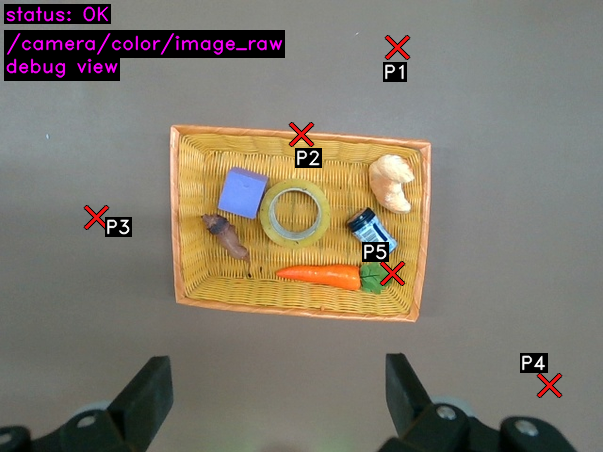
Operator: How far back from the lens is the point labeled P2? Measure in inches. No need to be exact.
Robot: 21 inches
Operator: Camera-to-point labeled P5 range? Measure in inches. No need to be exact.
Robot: 24 inches
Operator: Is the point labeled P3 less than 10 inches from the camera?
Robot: no
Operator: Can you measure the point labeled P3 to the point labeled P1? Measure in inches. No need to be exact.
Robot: 23 inches
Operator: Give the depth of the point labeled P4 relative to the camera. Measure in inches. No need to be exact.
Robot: 26 inches
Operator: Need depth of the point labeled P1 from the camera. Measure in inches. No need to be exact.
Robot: 23 inches
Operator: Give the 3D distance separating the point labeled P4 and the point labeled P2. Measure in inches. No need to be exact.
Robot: 25 inches
